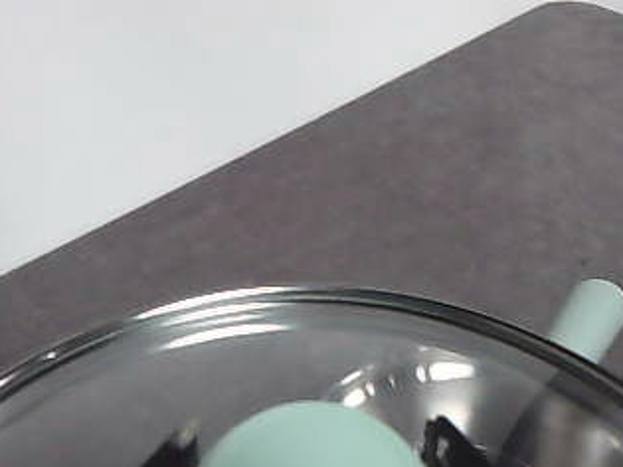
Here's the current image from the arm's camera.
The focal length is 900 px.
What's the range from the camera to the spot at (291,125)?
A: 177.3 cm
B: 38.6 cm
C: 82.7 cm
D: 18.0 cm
C
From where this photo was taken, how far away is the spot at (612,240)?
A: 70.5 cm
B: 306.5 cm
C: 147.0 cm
A
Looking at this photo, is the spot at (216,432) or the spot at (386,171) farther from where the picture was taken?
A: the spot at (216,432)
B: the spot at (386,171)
B
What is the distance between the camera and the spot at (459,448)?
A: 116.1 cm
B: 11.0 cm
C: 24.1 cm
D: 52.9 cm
B
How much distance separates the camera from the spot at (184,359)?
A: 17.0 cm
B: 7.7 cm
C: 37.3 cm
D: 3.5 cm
A
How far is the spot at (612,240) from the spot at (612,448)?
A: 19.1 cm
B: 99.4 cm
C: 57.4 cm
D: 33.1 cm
C
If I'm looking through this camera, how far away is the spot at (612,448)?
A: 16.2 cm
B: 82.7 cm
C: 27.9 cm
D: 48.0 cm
A
